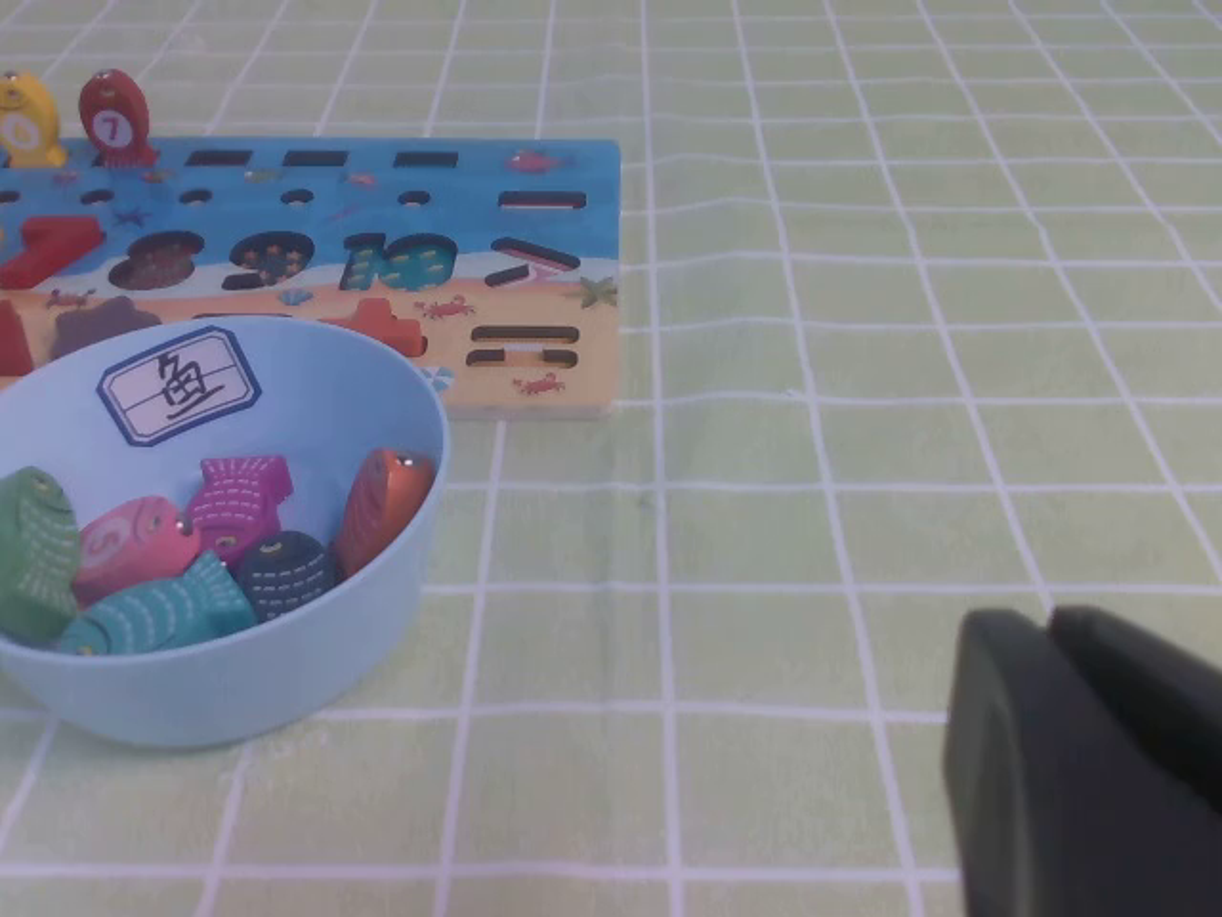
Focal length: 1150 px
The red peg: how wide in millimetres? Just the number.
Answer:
26
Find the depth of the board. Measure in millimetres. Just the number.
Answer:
428
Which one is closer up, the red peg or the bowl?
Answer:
bowl
